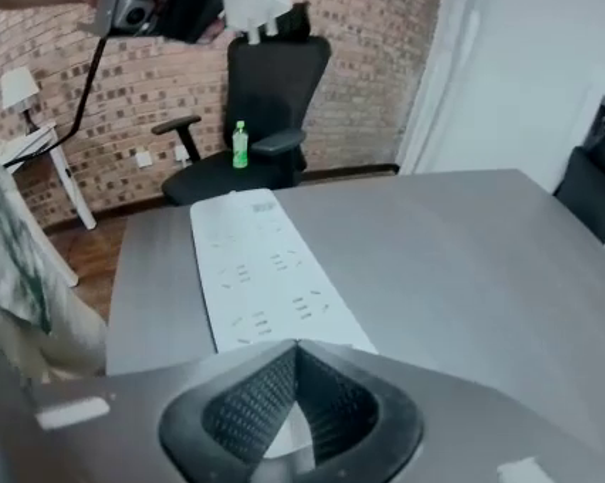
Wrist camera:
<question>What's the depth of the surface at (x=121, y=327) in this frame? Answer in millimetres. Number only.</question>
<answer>119</answer>
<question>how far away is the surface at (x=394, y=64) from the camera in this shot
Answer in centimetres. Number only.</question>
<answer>123</answer>
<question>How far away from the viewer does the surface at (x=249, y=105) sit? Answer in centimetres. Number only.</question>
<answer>80</answer>
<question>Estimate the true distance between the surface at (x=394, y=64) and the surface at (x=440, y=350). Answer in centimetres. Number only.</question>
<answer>185</answer>
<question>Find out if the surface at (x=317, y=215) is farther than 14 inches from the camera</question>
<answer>Nope</answer>
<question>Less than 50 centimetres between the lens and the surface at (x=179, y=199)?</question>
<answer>Nope</answer>
